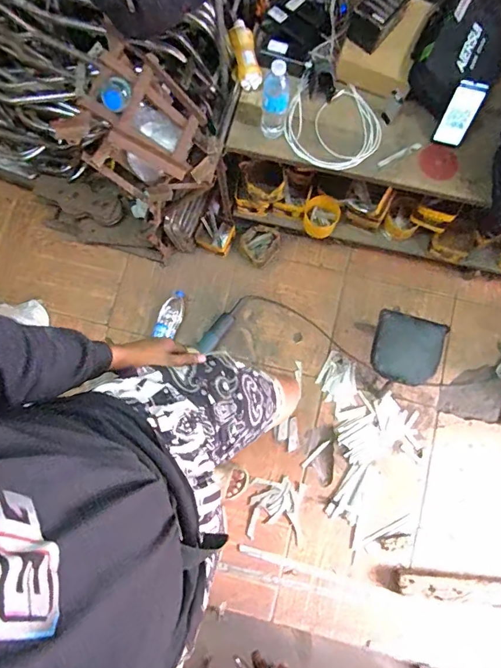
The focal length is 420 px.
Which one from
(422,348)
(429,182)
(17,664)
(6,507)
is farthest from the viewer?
(422,348)

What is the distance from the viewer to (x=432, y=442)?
1435 mm

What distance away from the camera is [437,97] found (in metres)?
1.09

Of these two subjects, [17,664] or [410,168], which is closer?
[17,664]

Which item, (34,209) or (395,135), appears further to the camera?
(34,209)

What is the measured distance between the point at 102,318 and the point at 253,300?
549 millimetres

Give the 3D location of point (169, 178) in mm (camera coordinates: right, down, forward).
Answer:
(-209, -398, 1086)

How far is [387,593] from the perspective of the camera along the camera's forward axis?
1.34m

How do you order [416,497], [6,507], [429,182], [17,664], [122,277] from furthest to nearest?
[122,277], [416,497], [429,182], [6,507], [17,664]

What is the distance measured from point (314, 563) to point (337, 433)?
1.392 ft

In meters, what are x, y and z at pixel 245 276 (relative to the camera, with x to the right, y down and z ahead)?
(-0.019, -0.210, 1.540)

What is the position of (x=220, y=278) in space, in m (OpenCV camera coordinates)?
(-0.110, -0.201, 1.541)

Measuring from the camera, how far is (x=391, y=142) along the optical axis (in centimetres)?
114.9

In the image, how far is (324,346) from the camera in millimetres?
1509

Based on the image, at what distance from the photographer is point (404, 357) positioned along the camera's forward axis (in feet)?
4.09

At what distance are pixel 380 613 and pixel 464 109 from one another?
4.894 feet

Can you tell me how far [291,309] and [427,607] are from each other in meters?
1.06

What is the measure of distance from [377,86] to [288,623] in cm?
161.4

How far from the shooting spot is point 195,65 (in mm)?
1184

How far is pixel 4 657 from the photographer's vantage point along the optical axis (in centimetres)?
18.0

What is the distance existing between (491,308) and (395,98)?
81.8 centimetres

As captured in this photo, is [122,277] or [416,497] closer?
[416,497]

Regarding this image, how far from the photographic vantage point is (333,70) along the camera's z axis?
1.13 m
